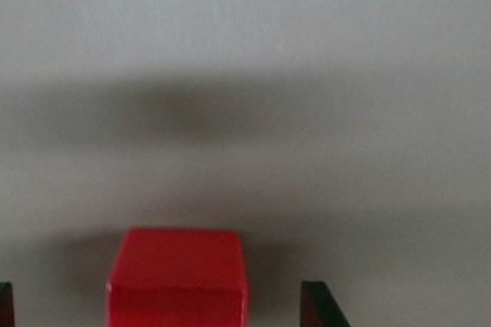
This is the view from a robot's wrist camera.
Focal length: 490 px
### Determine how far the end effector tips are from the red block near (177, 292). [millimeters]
9

